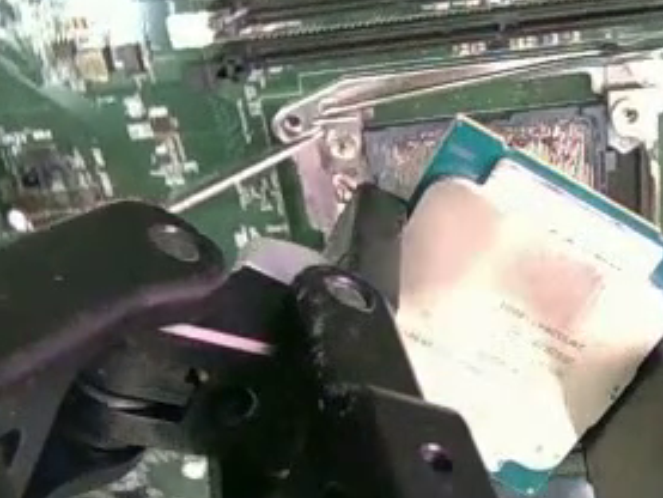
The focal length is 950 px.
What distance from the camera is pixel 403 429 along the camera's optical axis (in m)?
0.089

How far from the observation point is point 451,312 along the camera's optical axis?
0.145 metres

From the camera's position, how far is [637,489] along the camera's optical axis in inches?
5.29

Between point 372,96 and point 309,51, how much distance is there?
0.018 meters

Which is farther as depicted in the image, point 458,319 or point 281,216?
point 281,216

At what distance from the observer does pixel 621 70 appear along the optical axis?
0.227 m

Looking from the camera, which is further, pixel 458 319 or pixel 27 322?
pixel 458 319

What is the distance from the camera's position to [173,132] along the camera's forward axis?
0.249 m

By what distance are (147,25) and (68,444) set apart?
6.06 inches

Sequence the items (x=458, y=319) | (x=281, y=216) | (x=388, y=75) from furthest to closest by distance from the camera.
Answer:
1. (x=281, y=216)
2. (x=388, y=75)
3. (x=458, y=319)

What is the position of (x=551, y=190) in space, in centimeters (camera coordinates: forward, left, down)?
(14.1, -3.3, -0.9)

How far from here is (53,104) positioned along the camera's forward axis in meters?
0.250

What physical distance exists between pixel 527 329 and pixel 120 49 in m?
0.138

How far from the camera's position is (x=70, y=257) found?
10.0 cm

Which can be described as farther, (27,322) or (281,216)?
(281,216)

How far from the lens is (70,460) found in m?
0.102

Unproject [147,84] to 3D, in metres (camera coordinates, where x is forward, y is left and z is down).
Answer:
(0.245, 0.044, -0.039)

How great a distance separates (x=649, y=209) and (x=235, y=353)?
0.529 ft

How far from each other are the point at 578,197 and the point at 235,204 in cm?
13.0

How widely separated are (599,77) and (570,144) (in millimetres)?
17

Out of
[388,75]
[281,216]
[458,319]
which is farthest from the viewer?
[281,216]

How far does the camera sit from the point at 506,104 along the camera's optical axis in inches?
9.22

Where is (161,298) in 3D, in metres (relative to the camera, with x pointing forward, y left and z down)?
(0.101, 0.017, 0.005)
